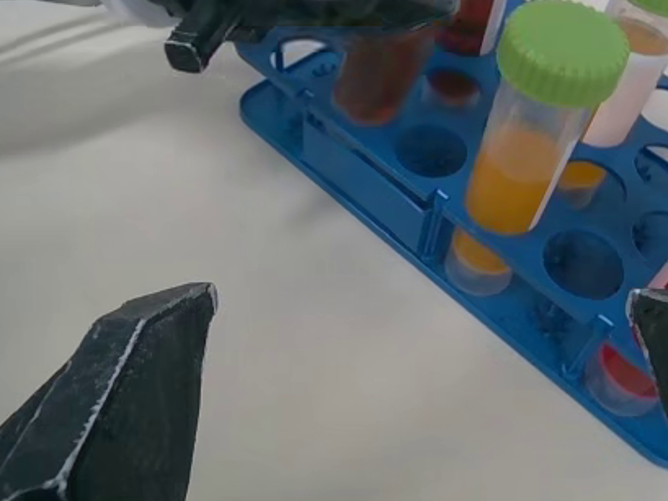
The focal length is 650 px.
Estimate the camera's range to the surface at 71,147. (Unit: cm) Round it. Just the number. 29
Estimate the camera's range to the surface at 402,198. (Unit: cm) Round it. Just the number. 25
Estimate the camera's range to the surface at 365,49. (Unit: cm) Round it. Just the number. 23
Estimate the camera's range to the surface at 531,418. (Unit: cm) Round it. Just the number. 23
